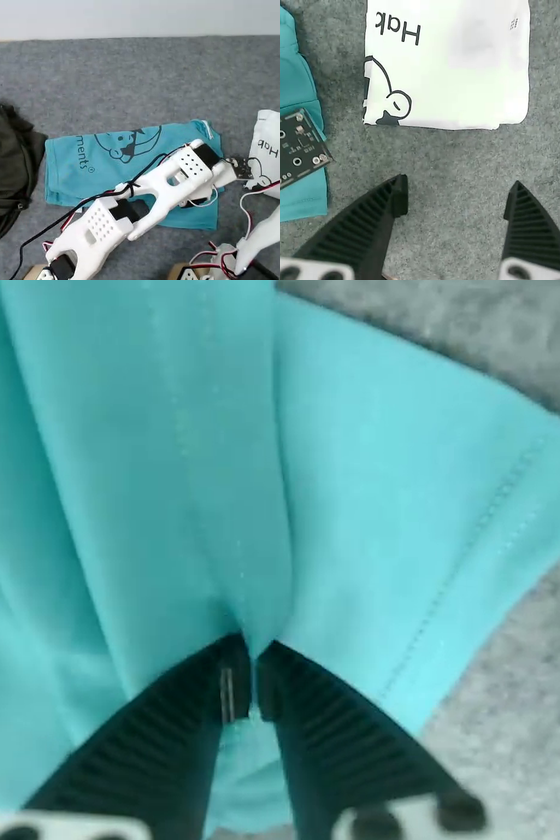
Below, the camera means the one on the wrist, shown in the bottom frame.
The teal shirt at [140, 473] lies at roughly 4.0 inches from the camera.
A straight line from the teal shirt at [140, 473] to the spot at [339, 502] would be 1.5 inches long.
From the spot at [406, 712] to the spot at [262, 710] it is 1.6 inches.
For the spot at [406, 712] versus the spot at [203, 537], closer to the camera is the spot at [203, 537].
Of the spot at [535, 780] and the spot at [339, 502], nearest the camera position is the spot at [339, 502].
Of the spot at [350, 712] and the spot at [262, 710], the one in front from the camera's view is the spot at [350, 712].
